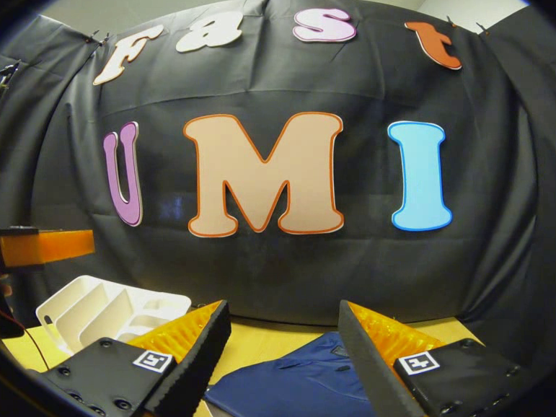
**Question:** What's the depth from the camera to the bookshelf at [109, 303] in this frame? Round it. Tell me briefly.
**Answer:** Close to 0.35 m.

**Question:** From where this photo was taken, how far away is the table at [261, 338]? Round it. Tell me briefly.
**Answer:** 0.52 m from the camera.

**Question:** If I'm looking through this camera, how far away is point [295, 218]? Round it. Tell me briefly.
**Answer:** Depth: 0.48 m.

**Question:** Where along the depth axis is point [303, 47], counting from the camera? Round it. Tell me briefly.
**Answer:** 0.42 m from the camera.

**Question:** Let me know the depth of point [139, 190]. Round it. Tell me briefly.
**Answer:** 0.52 m.

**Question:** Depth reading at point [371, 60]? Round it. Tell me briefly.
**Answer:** About 0.40 m from the camera.

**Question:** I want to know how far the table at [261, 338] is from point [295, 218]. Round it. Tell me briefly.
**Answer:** 0.38 m

